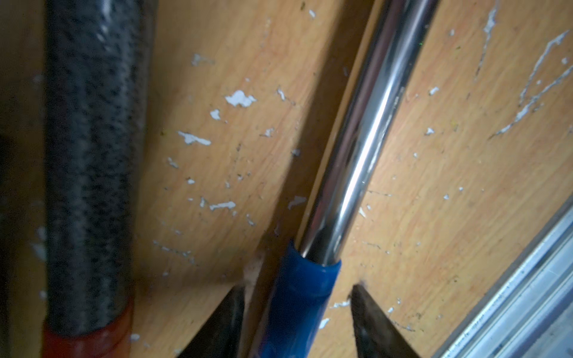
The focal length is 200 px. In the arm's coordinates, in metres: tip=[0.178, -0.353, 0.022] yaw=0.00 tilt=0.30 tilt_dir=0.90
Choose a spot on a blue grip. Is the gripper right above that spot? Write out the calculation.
Blue grip: at (303, 294)
Where the gripper would land: (286, 274)
Offset right in the picture ~ 0.003 m
Offset up in the picture ~ 0.009 m (measured parallel to the ground, though from here the point appears below the landing spot)
Picture right, in the arm's axes = (cos(yaw), sin(yaw)) = (cos(0.00), sin(0.00)) = (1.000, 0.000)
Picture up, in the arm's axes = (-sin(yaw), cos(yaw)) = (0.000, 1.000)
Move = offset right * picture right + offset up * picture up = 0.003 * (1.000, 0.000) + 0.009 * (0.000, 1.000) = (0.003, 0.009) m
New position = tip + move = (0.178, -0.353) + (0.003, 0.009) = (0.181, -0.344) m
Distance to move = sqrt(0.003**2 + 0.009**2) = 0.009 m
Lined up (within 0.02 m)? 0.009 < 0.02, so yes
